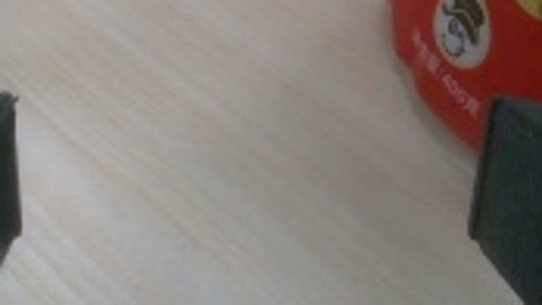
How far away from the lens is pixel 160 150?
0.19 m

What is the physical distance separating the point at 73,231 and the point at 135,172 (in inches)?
0.94

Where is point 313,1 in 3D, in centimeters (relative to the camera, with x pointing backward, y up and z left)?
(-23.7, 5.3, -1.4)

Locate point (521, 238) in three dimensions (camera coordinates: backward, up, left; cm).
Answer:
(-9.6, -1.1, -3.3)

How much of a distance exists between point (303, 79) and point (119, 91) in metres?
0.06

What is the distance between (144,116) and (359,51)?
7.5cm

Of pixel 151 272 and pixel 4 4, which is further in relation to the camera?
pixel 4 4

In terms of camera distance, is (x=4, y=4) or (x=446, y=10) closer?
(x=446, y=10)

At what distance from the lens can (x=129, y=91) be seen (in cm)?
19.8

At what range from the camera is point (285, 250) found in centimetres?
17.4

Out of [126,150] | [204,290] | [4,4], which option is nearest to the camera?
[204,290]

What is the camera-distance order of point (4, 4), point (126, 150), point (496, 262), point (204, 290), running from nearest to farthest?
1. point (496, 262)
2. point (204, 290)
3. point (126, 150)
4. point (4, 4)

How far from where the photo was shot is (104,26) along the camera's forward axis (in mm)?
215

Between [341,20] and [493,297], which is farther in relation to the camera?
[341,20]

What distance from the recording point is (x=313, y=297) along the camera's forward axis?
0.17 m

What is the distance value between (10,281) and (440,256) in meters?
0.11

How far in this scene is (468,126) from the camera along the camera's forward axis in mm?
195

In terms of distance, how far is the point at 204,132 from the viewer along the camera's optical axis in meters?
0.19

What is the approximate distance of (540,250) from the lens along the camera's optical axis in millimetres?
92

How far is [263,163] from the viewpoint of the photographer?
0.19 metres

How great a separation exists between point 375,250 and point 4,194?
0.365 ft

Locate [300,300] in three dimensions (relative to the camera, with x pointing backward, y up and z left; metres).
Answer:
(-0.166, -0.035, -0.006)

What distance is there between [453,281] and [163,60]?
0.10 metres
